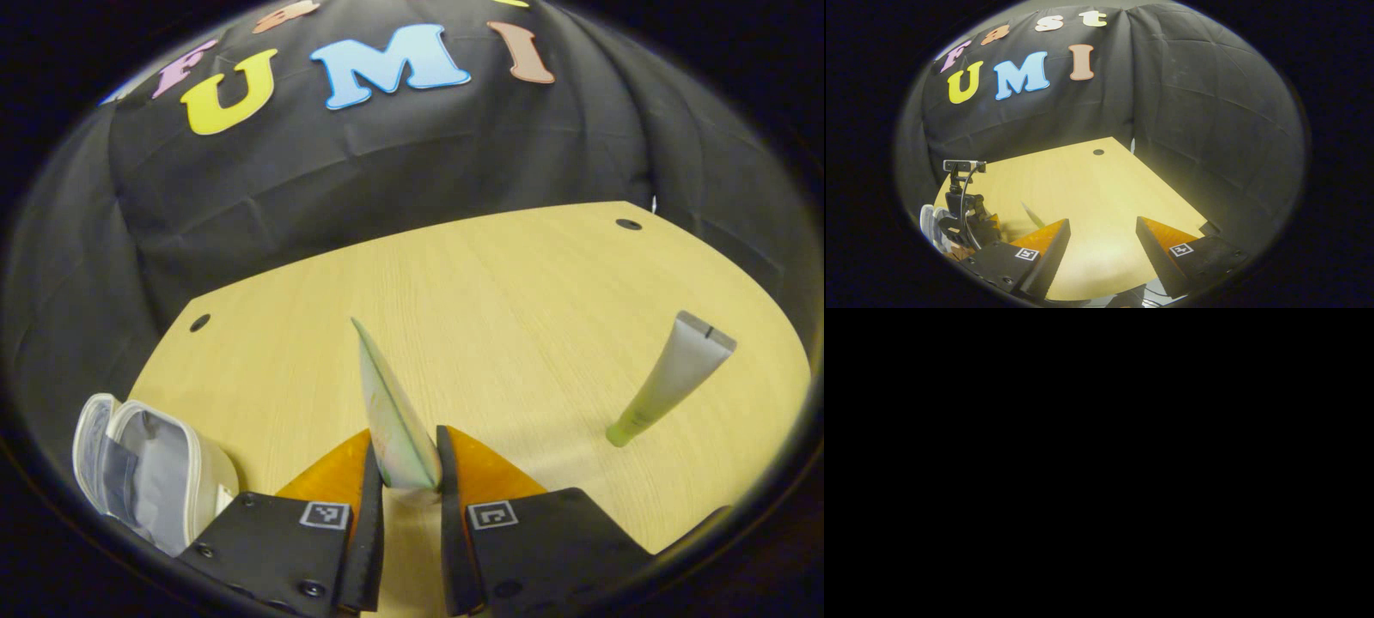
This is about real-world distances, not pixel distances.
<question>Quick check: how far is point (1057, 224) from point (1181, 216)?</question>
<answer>around 34.7 centimeters</answer>
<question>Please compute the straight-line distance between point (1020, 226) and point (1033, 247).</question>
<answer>around 30.7 centimeters</answer>
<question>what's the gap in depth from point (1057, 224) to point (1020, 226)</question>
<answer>around 16.5 centimeters</answer>
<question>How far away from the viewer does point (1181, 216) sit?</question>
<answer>around 30.7 centimeters</answer>
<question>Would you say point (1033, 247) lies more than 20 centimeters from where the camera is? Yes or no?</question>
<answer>no</answer>
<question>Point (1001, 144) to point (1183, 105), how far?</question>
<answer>around 113.3 centimeters</answer>
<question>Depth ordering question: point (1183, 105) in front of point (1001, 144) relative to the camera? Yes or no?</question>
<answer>yes</answer>
